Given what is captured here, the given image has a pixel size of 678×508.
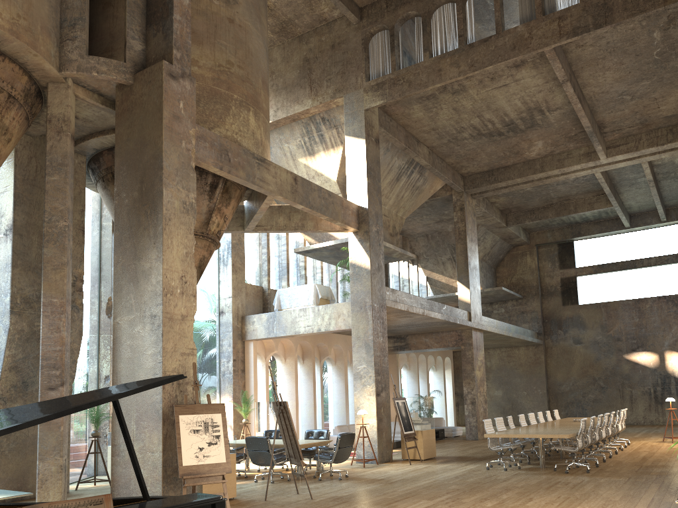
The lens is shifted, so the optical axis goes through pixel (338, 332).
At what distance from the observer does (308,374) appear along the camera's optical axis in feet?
63.0

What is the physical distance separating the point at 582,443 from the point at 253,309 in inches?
393

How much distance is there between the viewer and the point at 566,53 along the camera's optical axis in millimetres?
13534

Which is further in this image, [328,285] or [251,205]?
[328,285]

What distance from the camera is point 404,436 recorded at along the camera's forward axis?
13447mm

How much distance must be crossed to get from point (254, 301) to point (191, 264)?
9156 millimetres

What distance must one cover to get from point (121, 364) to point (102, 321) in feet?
18.8

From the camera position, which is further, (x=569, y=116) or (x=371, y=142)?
(x=569, y=116)

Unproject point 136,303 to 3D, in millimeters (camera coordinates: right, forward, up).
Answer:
(-2886, 8275, 408)

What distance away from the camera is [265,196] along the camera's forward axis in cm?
1203

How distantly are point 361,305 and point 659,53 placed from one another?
29.9ft

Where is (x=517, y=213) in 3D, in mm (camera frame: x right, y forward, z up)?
(7734, 25218, 5146)

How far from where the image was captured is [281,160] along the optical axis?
1726 cm

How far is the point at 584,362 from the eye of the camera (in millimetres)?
27069

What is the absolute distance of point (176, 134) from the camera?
8.45 metres

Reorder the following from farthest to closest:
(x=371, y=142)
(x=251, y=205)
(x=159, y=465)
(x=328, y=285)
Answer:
(x=328, y=285) > (x=371, y=142) > (x=251, y=205) > (x=159, y=465)

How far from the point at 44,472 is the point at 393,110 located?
12590 mm

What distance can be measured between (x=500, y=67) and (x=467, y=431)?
1156 cm

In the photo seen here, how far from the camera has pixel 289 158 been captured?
674 inches

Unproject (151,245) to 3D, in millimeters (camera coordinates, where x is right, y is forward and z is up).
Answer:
(-2643, 8193, 1224)

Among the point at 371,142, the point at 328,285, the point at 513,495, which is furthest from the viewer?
the point at 328,285

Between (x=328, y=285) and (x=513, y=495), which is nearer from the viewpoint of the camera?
(x=513, y=495)

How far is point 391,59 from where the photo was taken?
14.4 m
